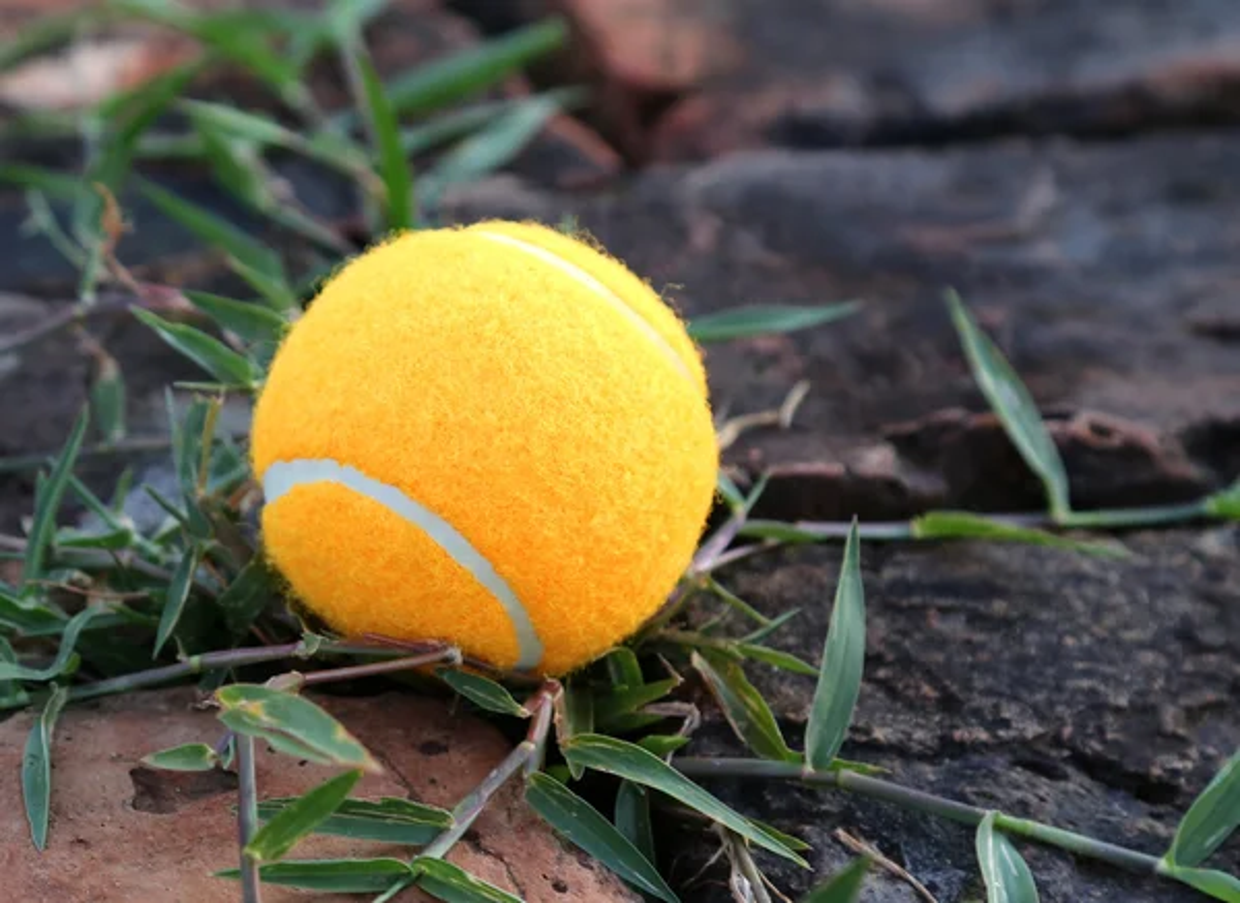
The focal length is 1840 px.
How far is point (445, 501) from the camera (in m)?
0.255
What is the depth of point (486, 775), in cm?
27.3
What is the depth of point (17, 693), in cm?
27.6
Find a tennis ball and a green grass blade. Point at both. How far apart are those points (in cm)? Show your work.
Tennis ball: at (484, 449), depth ≈ 25.6 cm
Green grass blade: at (840, 662), depth ≈ 27.6 cm
Offset across the image ≈ 6.1 cm
Depth offset = 27.6 - 25.6 = 2.0 cm
Straight-line distance = sqrt(offset across the image^2 + depth offset^2) = sqrt(6.1^2 + 2.0^2) = 6.4 cm
